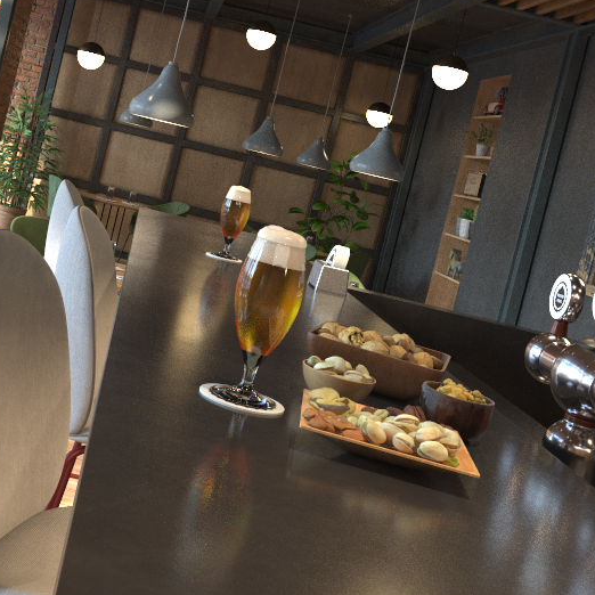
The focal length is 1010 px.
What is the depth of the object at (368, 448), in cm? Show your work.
Endpoints: (300, 413), (479, 473)
Physical size ≈ 19.3 cm
Size in pixels = √((479 − 300)² + (473 − 413)²) = 189 px
Distance = focal length × physical size / size in pixels = 1010 × 19.3 / 189 = 103.1 cm
